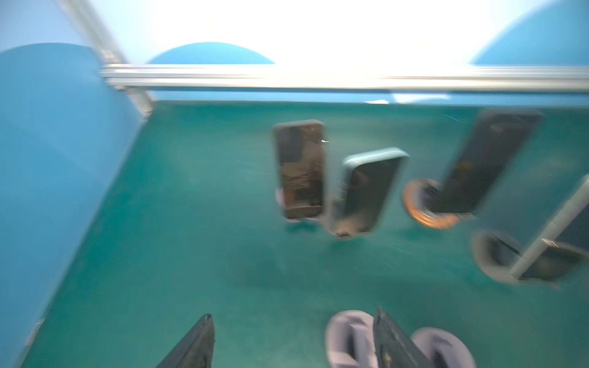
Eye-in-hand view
The surface at (134, 219) lies at roughly 385 mm from the camera.
Of the surface at (182, 306) and the surface at (490, 41), the one sitting further away is the surface at (490, 41).
For the surface at (136, 53) versus the surface at (309, 232), closer to the camera is the surface at (309, 232).
Of the surface at (263, 318) and the surface at (223, 138), the one farther from the camera is the surface at (223, 138).
The segment joining the surface at (263, 318) and the surface at (182, 306) has a length of 128 mm.
